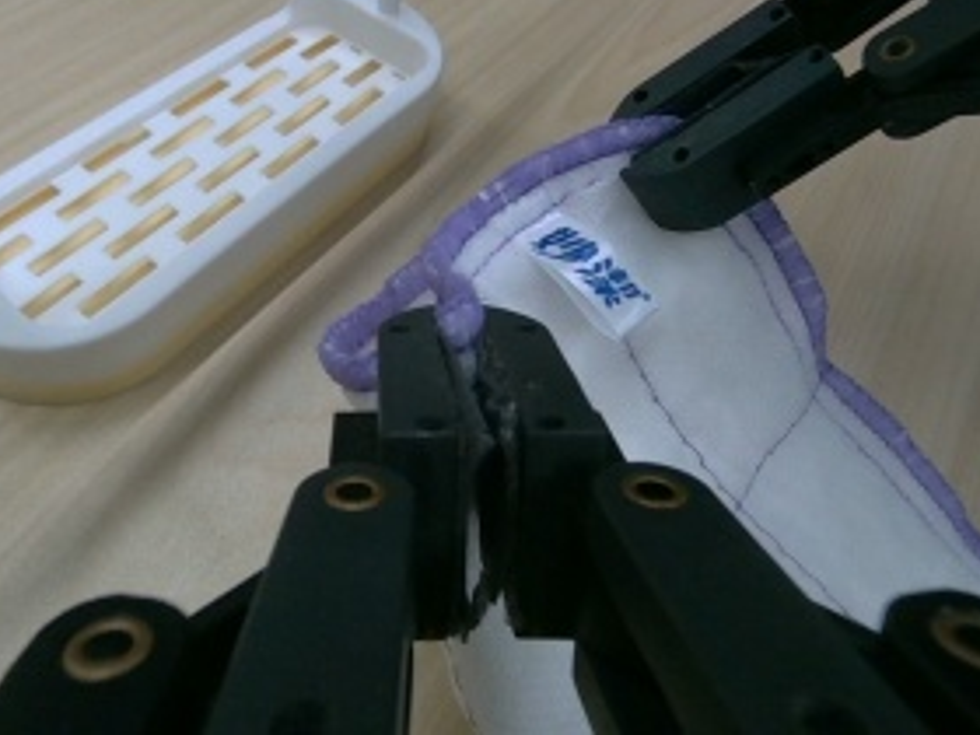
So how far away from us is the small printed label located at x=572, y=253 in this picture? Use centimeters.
approximately 12.8 cm
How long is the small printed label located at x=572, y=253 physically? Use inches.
approximately 1.0 in
